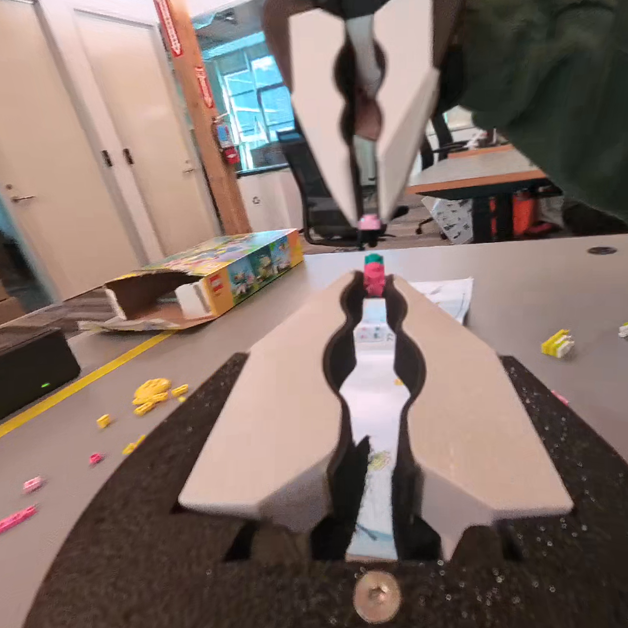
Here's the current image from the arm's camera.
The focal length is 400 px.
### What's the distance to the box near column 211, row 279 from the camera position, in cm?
56.4 cm

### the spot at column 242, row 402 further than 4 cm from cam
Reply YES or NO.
YES

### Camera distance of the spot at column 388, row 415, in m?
0.280 m

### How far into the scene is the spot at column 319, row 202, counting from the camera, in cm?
240.6 cm

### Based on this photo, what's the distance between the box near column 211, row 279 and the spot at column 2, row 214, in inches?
155.7 in

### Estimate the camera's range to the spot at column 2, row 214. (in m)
3.677 m

